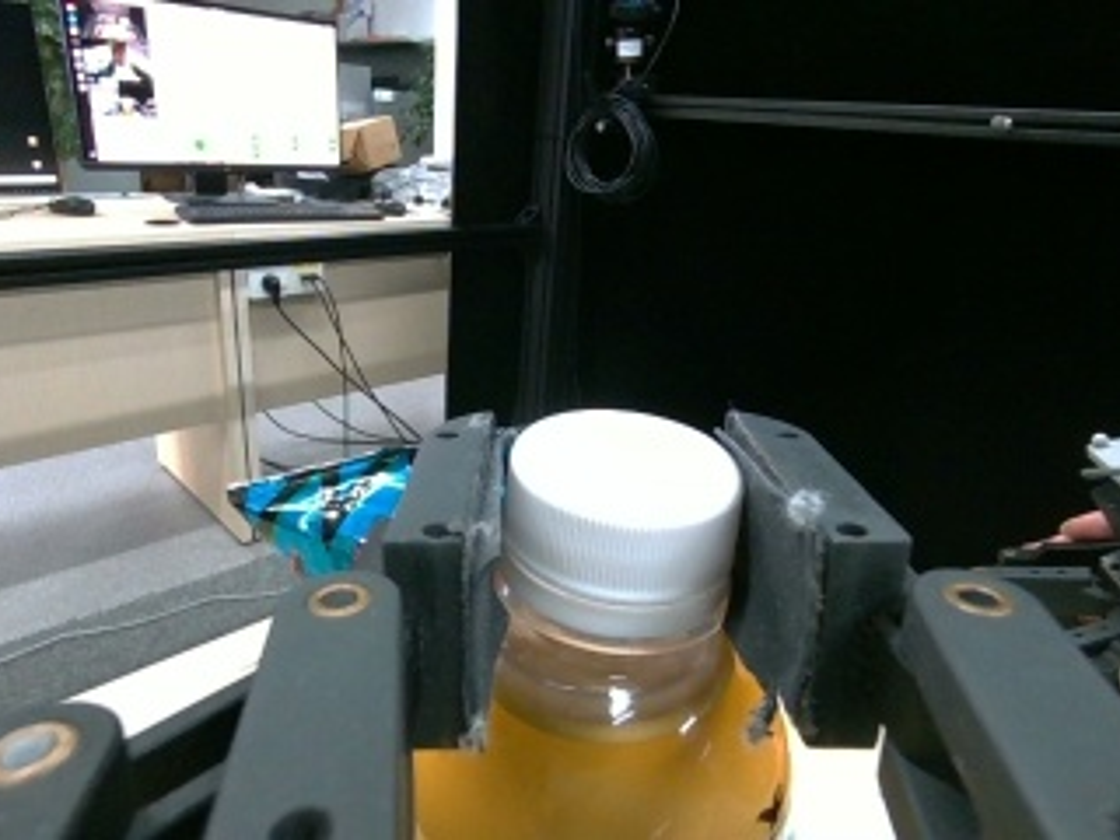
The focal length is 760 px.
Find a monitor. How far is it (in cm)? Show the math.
Pixel: (201, 78)
Edges: (78, 99), (337, 99)
Apparent size = 337 - 78 = 259 px
Actual size ≈ 57.8 cm
Distance from the camera = focal length × actual size / apparent size = 760 × 57.8 / 259 = 169.6 cm
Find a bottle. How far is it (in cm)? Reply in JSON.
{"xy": [635, 750], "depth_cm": 8.4}
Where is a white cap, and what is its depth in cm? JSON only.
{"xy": [656, 582], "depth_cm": 8.0}
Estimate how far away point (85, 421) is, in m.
1.48
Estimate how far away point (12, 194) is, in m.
1.58
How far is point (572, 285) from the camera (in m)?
1.52
